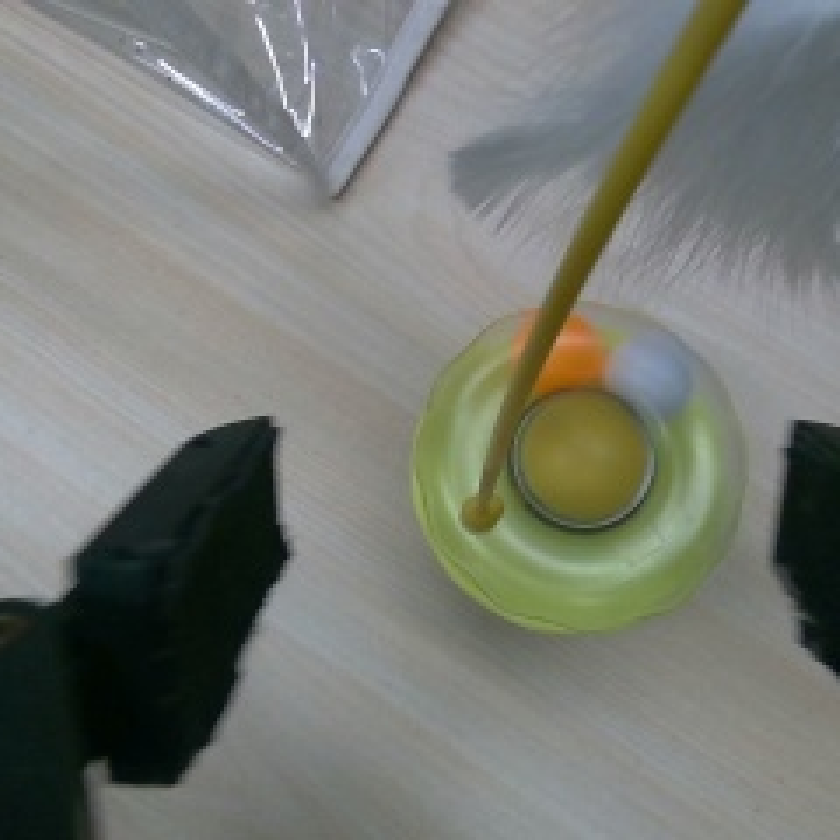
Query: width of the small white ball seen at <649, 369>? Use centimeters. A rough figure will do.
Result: Around 2 cm.
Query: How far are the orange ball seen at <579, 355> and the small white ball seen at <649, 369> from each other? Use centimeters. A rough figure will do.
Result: Around 2 cm.
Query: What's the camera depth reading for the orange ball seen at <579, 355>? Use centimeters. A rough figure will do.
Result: Around 19 cm.
